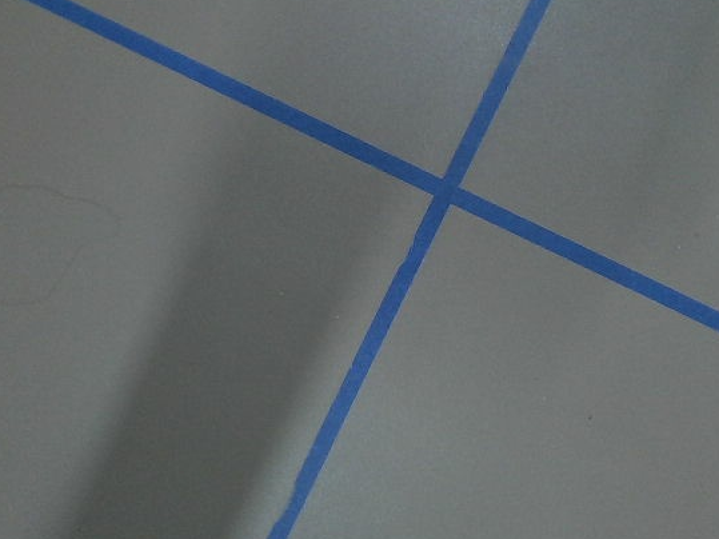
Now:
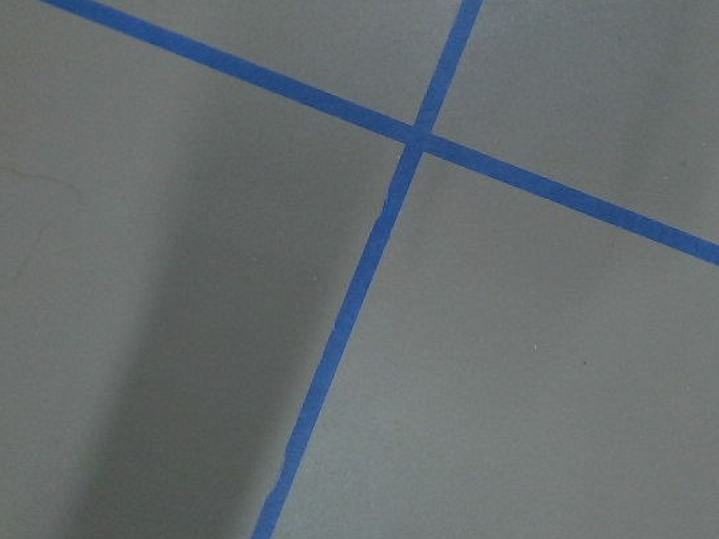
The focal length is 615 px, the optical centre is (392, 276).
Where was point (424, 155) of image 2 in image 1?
[451, 207]
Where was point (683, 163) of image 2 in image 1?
[696, 234]
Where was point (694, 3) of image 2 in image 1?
[716, 84]
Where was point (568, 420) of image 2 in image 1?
[571, 472]
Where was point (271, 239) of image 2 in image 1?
[298, 276]
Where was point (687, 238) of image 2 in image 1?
[696, 305]
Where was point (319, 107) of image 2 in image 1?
[354, 154]
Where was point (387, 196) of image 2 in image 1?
[413, 244]
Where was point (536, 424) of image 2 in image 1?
[540, 473]
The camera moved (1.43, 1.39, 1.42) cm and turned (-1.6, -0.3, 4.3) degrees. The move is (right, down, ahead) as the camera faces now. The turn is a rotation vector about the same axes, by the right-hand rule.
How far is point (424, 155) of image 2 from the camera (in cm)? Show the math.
Match in image 1: (451, 207)
Lens distortion: small
Corrected for the turn = (451, 207) rotated by (1.6, 0.3, -4.3) degrees = (448, 185)
Disparity in y = 185 - 155 = 30 px
Pixels from centre = 185 - 276 = -91 px
Depth = (focal length * move down - pixels from centre * move ahead) / disparity = (615 * 1.39 - (-91) * 1.42) / 30 = (854.85 - (-129.22)) / 30 = 984.07 / 30 = 32.8 cm
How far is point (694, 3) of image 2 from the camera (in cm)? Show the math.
Match in image 1: (716, 84)
Lens distortion: small
Corrected for the turn = (716, 84) rotated by (1.6, 0.3, -4.3) degrees = (707, 40)
Disparity in y = 40 - 3 = 37 px
Pixels from centre = 40 - 276 = -236 px
Depth = (focal length * move down - pixels from centre * move ahead) / disparity = (615 * 1.39 - (-236) * 1.42) / 37 = (854.85 - (-335.12)) / 37 = 1189.97 / 37 = 32.2 cm
